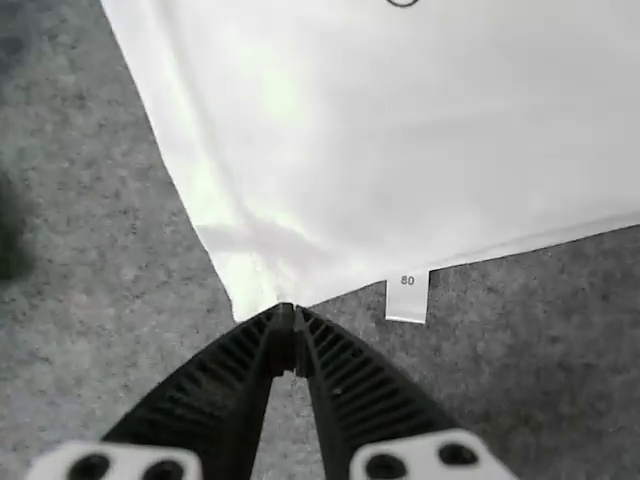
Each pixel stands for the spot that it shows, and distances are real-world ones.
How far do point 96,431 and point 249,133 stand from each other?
141mm

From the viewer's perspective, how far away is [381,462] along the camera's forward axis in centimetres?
7.4

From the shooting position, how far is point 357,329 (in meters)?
0.17

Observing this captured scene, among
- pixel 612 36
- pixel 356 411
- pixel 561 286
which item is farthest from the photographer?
pixel 561 286

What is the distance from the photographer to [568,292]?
163mm

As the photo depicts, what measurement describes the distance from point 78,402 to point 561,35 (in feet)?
0.72

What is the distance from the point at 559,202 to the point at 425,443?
0.11 m

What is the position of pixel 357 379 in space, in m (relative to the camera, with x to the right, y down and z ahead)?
(0.010, 0.030, 0.097)

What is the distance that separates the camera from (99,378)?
0.600ft

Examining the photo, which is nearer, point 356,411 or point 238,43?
point 356,411

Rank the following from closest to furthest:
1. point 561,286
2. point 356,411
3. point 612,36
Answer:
point 356,411 < point 612,36 < point 561,286

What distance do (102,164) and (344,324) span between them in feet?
0.34

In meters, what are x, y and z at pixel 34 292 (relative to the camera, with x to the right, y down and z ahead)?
(-0.104, 0.021, 0.173)

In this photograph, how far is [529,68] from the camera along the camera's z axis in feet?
0.46

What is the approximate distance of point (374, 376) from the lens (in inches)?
3.85

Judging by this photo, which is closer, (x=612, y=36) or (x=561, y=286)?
(x=612, y=36)

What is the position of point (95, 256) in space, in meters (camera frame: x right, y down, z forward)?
(-0.078, 0.007, 0.167)

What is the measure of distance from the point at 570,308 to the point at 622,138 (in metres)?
0.06

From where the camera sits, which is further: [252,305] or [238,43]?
[252,305]

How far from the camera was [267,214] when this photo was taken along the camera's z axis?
15.9 centimetres

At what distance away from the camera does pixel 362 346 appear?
108 mm

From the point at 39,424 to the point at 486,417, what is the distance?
0.18 meters

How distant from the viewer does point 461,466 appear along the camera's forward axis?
0.07 meters
